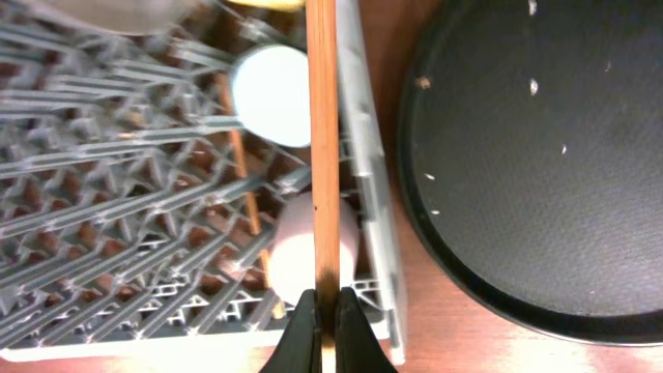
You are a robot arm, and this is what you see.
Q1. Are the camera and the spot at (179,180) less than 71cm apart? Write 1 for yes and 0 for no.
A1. 1

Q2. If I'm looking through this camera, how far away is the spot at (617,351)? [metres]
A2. Roughly 0.316m.

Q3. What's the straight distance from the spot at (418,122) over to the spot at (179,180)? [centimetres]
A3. Looks like 24.5cm.

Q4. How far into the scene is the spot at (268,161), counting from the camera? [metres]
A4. 0.328m from the camera.

